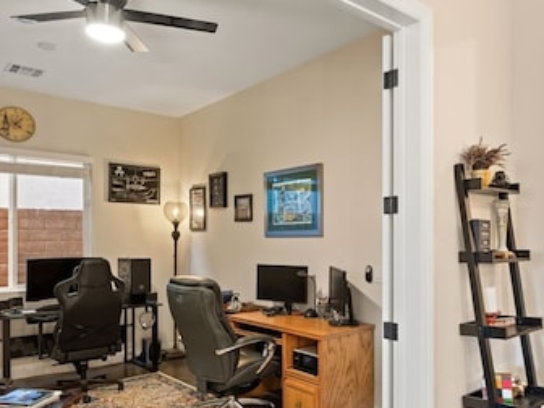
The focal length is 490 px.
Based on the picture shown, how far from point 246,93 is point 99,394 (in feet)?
10.7

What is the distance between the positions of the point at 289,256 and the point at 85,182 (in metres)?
2.68

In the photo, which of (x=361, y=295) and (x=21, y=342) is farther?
(x=21, y=342)

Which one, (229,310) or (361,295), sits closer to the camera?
(361,295)

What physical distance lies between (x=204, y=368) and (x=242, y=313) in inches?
42.3

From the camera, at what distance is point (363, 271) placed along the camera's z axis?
3.75 metres

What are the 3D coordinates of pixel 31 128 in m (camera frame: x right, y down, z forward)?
(-2.47, -0.76, 5.61)

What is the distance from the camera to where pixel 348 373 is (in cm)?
340

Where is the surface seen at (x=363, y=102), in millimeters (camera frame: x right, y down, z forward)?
(732, -789, 3866)

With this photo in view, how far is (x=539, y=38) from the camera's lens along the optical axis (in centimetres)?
266

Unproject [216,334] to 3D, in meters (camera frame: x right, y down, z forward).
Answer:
(-0.36, 0.88, 3.33)

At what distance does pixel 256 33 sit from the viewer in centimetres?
395

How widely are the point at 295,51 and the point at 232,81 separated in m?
1.08

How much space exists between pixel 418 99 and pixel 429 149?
9.3 inches

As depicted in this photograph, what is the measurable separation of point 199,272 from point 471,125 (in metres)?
4.26

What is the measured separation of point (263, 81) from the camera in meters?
5.10

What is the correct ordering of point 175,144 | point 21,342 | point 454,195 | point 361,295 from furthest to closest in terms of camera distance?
1. point 175,144
2. point 21,342
3. point 361,295
4. point 454,195

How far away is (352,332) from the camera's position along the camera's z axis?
345cm

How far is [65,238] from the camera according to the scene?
5.77 meters

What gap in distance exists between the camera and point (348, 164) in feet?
13.0

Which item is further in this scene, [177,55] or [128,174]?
[128,174]

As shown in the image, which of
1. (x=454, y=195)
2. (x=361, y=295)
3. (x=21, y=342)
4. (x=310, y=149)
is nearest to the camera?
(x=454, y=195)

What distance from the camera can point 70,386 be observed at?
4689mm
